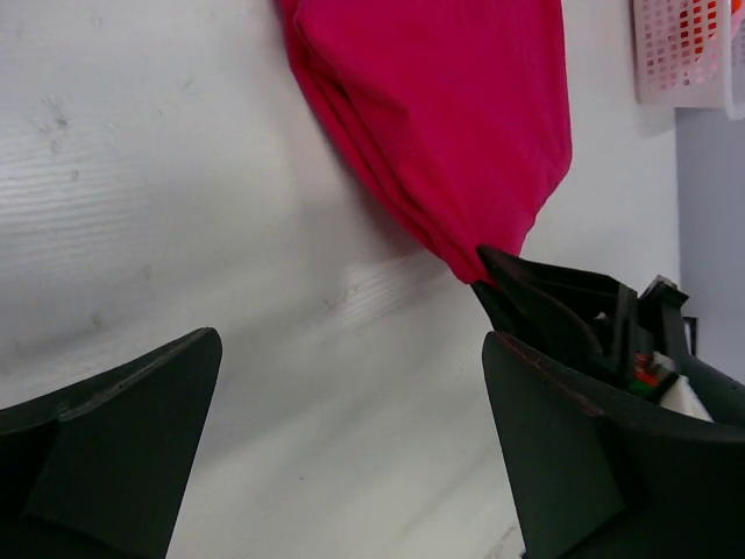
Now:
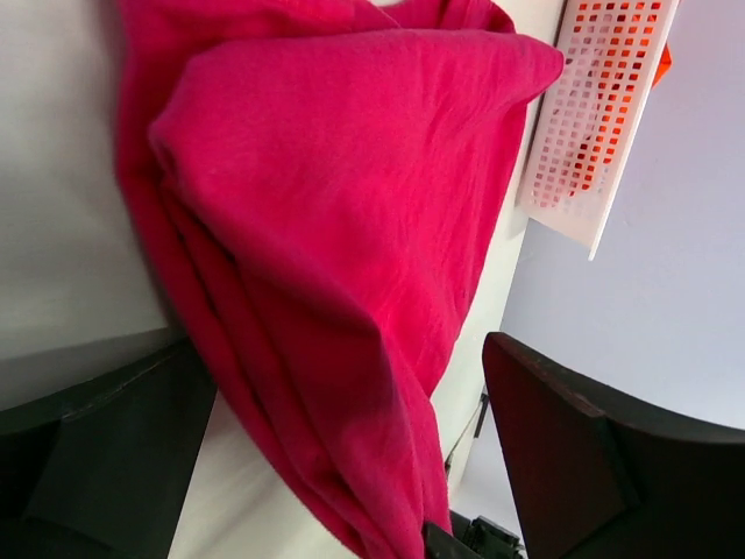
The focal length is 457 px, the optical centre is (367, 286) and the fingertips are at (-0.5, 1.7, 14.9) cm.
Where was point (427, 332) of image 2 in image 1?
[508, 155]
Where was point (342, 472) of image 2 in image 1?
[407, 190]
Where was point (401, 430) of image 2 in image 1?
[437, 168]
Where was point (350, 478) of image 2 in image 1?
[410, 192]
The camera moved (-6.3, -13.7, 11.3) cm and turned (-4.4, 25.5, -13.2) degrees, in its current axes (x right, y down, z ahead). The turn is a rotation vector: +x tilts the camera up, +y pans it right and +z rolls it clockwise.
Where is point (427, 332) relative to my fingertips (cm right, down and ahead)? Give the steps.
Match in image 1: (508, 155)
Lens distortion: small
Corrected for the turn = (508, 155) rotated by (4.4, -25.5, 13.2) degrees = (332, 135)
Disparity in y = 135 - 332 = -197 px
Pixels from centre = 135 - 286 = -151 px
Depth = (focal length * move down - pixels from centre * move ahead) / disparity = (457 * (-13.7) - (-151) * 11.3) / (-197) = (-6260.9 - (-1706.3)) / (-197) = -4554.6 / (-197) = 23.1 cm
Right of the camera = (x - centre x) * depth / focal length = (427 - 367) * 23.1 / 457 = 3.0 cm
Down from the camera = (y - centre y) * depth / focal length = (332 - 286) * 23.1 / 457 = 2.3 cm
Offset = (right, down, depth) - fingertips = (3.0, 2.3, 23.1) - (-0.5, 1.7, 14.9) = (3.5, 0.6, 8.2) cm
If I closed now, would that point be between the fingertips? no
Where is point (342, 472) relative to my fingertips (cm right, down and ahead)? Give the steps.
Match in image 1: (407, 190)
Lens distortion: small
Corrected for the turn = (407, 190) rotated by (4.4, -25.5, 13.2) degrees = (225, 134)
Disparity in y = 134 - 472 = -338 px
Pixels from centre = 134 - 286 = -152 px
Depth = (focal length * move down - pixels from centre * move ahead) / disparity = (457 * (-13.7) - (-152) * 11.3) / (-338) = (-6260.9 - (-1717.6)) / (-338) = -4543.3 / (-338) = 13.4 cm
Right of the camera = (x - centre x) * depth / focal length = (342 - 367) * 13.4 / 457 = -0.7 cm
Down from the camera = (y - centre y) * depth / focal length = (472 - 286) * 13.4 / 457 = 5.5 cm
Offset = (right, down, depth) - fingertips = (-0.7, 5.5, 13.4) - (-0.5, 1.7, 14.9) = (-0.2, 3.8, -1.5) cm
If I closed now, would that point be between the fingertips? maybe
